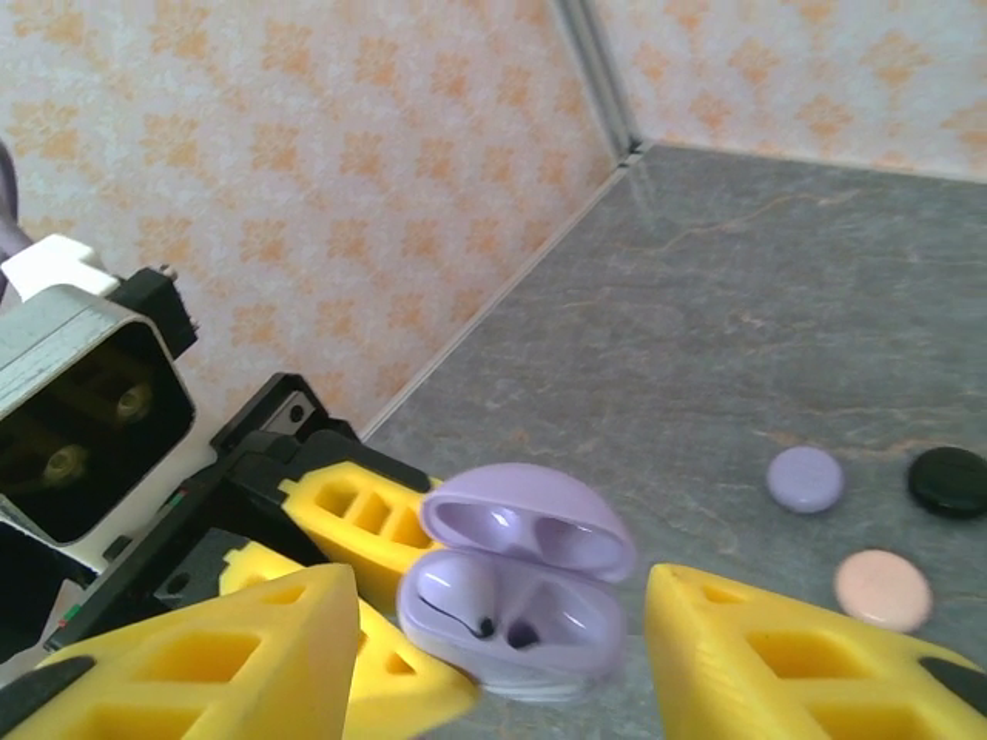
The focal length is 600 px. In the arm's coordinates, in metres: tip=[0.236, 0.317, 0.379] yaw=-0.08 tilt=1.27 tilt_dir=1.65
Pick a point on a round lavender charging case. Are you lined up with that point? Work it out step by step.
Round lavender charging case: pixel (549, 543)
Going straight down, the gripper lands at: (590, 667)
Gap right in the picture: about -0.004 m
Gap up in the picture: about 0.024 m
Picture right, in the arm's axes = (cos(yaw), sin(yaw)) = (cos(-0.08), sin(-0.08)) = (0.997, -0.080)
Picture up, in the arm's axes = (-sin(yaw), cos(yaw)) = (0.080, 0.997)
Move = gap right * picture right + gap up * picture up = -0.004 * (0.997, -0.080) + 0.024 * (0.080, 0.997) = (-0.002, 0.024) m
Goal = tip + move = (0.236, 0.317) + (-0.002, 0.024) = (0.234, 0.341) m
Length of the move = sqrt((-0.002)^2 + 0.024^2) = 0.024 m
Lined up (within 0.02 m)? 0.024 >= 0.02, so no
